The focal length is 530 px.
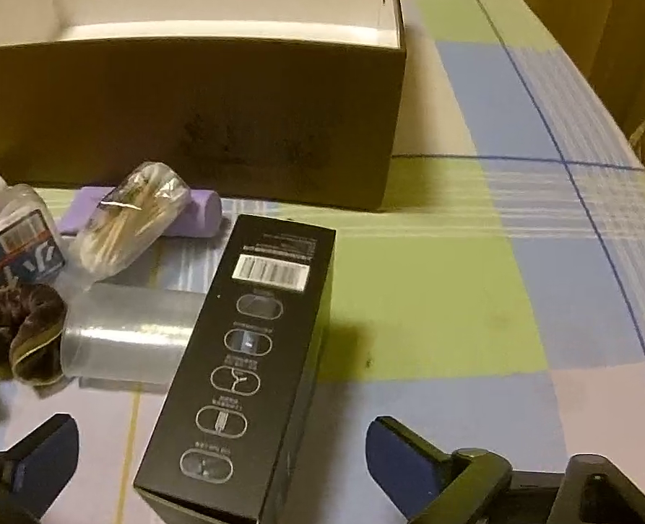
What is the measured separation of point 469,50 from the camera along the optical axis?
1.607 feet

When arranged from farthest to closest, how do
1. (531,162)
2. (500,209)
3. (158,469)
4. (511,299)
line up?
(531,162) → (500,209) → (511,299) → (158,469)

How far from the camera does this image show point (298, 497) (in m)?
0.232

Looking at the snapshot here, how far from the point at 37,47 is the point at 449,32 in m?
0.401

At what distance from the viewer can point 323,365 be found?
27.7 centimetres

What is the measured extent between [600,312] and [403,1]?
405 millimetres

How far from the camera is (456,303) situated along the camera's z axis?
0.307 m

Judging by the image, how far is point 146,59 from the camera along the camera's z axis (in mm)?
266

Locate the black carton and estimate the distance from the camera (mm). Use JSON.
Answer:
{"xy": [249, 380], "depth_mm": 183}

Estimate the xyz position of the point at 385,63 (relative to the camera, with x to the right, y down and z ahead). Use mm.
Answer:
(35, -100, 261)

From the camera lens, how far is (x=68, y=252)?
0.978 ft

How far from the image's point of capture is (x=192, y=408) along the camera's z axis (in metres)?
0.174

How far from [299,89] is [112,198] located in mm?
118

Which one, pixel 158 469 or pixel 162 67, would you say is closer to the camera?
pixel 158 469

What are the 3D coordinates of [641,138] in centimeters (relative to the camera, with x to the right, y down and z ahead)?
(60.8, -23.4, 86.7)

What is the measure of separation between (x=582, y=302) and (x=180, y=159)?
0.268 metres

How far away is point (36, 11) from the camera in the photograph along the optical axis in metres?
0.446

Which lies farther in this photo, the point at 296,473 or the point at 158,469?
the point at 296,473
